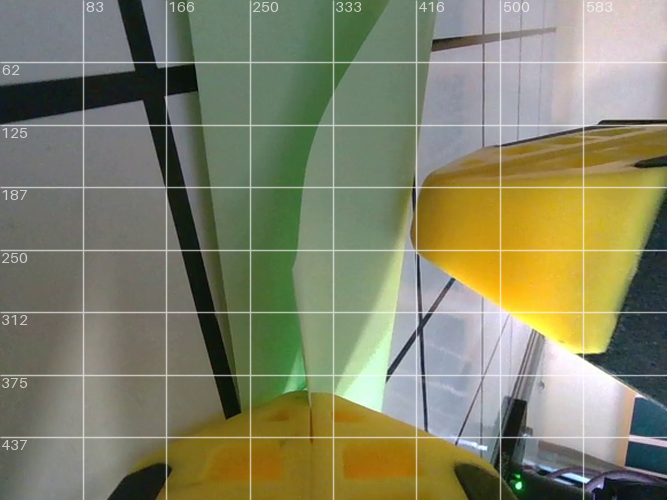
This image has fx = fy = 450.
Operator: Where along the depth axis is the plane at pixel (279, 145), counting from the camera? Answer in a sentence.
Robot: It's roughly 92 mm from the lens.
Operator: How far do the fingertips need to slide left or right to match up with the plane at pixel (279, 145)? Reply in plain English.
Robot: 5 mm to the left to line up with the plane at pixel (279, 145).
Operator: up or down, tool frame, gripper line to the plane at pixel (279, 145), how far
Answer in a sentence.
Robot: It's 51 mm up.
